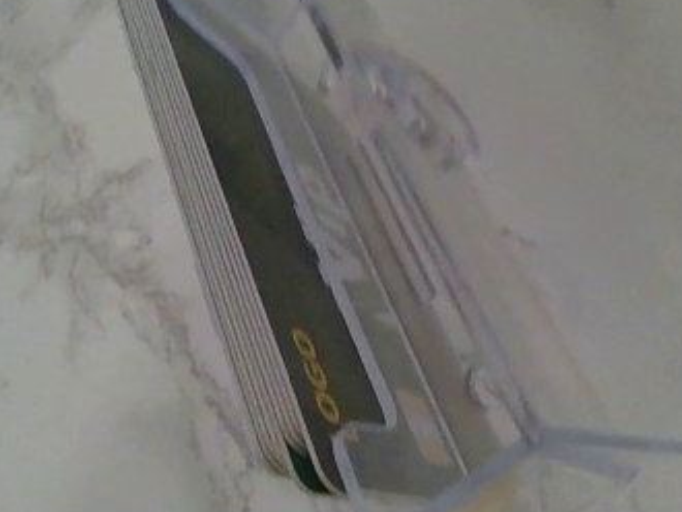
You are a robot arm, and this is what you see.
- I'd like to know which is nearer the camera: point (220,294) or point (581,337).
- Point (220,294).
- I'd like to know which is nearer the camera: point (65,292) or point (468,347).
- Point (468,347).
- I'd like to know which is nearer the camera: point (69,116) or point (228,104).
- Point (228,104).
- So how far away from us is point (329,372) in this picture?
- Roughly 9.3 cm.
